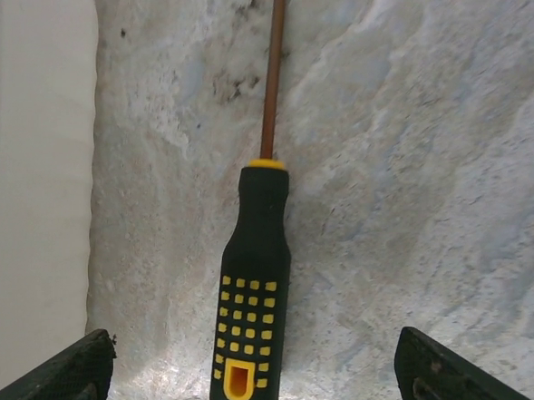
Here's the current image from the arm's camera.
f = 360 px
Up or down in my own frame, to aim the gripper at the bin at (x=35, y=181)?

up

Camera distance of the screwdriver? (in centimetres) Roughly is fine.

12

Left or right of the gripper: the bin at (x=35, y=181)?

left

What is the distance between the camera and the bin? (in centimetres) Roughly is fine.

12

